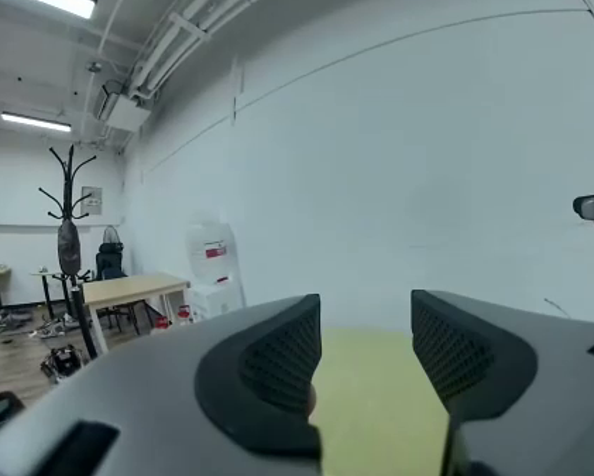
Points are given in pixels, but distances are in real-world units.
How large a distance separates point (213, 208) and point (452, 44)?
197.9cm

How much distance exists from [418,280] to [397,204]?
36.9 cm

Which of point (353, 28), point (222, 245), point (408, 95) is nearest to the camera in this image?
point (408, 95)

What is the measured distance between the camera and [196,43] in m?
1.326

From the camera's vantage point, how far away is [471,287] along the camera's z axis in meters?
0.719

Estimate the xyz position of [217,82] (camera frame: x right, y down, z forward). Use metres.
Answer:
(-0.840, -1.399, 1.721)

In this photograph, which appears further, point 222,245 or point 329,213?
point 222,245

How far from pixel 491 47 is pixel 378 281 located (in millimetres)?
1293

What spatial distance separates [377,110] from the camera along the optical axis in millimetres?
865

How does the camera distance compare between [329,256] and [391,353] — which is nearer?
[391,353]

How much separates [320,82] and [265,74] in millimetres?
565

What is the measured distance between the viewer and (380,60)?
0.804 metres

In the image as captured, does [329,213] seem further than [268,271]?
No

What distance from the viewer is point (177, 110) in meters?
2.294

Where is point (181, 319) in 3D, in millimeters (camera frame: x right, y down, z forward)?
(-1073, 761, 1958)

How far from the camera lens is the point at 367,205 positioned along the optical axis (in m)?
0.973

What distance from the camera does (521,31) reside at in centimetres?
31.6

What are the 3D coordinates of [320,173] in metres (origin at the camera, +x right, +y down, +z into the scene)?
(0.121, -0.349, 1.115)

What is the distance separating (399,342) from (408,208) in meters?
0.560

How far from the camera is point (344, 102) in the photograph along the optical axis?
0.967 meters

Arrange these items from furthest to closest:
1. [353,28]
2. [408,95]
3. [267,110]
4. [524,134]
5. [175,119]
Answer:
[175,119]
[267,110]
[353,28]
[408,95]
[524,134]

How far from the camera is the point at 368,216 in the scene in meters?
0.976

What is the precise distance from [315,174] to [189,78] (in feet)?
7.584
